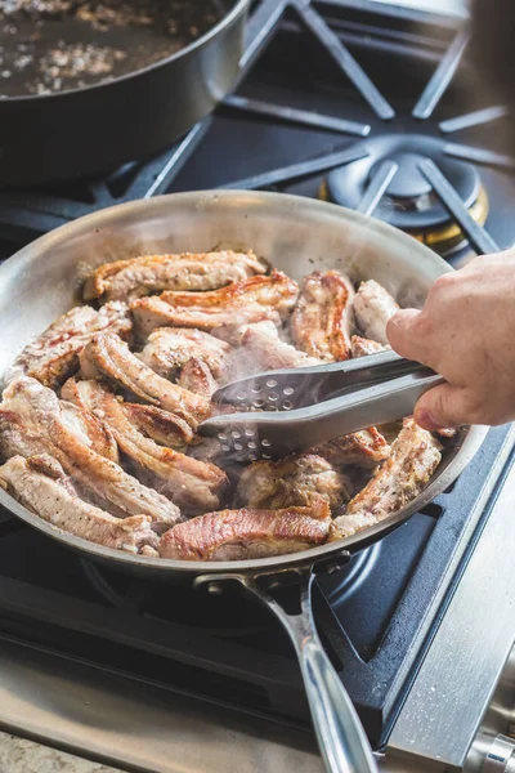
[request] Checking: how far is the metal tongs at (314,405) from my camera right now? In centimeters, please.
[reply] 74.0
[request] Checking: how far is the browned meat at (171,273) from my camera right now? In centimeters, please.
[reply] 87.6
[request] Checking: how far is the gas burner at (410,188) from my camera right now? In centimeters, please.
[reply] 98.4
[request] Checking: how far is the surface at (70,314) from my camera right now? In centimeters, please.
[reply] 86.5
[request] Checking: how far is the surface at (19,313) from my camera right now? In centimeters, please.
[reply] 86.6
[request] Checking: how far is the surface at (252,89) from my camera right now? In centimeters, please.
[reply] 115.5
